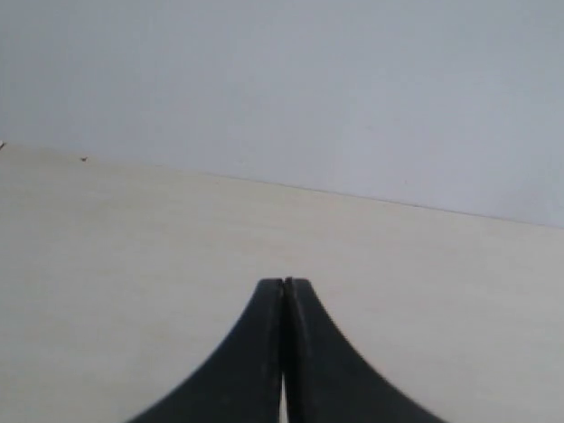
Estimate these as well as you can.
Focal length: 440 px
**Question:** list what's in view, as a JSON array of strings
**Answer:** ["dark gripper", "pale flat surface", "bluish-grey wall", "small dark marks at the far left edge of the surface"]

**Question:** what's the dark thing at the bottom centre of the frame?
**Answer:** dark gripper fingers, seemingly closed

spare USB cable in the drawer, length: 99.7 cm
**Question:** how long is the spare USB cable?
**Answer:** The spare USB cable is 99.7 cm long.

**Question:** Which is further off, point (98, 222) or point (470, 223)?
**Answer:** point (470, 223)

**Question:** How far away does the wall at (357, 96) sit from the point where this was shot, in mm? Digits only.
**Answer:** 577

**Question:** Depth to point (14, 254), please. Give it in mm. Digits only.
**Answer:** 509

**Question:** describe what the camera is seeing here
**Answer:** A dark gripper points out over a bare, pale surface with a plain bluish-grey wall behind it.

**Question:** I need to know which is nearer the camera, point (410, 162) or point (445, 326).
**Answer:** point (445, 326)

